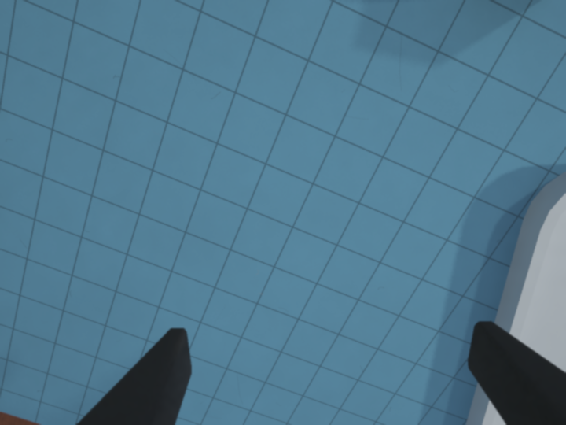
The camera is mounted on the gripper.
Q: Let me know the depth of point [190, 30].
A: 150 mm
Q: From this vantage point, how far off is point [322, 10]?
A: 146 mm
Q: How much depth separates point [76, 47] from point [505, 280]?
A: 30 mm
